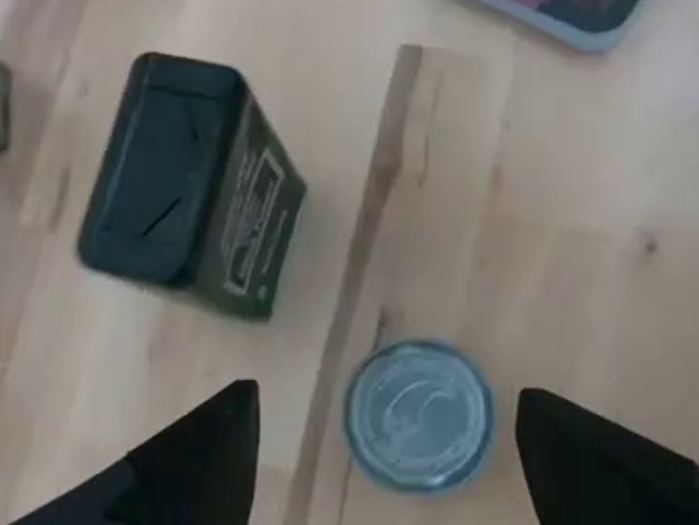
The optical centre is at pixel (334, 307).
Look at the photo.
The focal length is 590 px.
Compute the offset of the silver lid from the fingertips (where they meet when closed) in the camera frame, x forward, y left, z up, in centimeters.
(8.7, -1.6, -1.7)

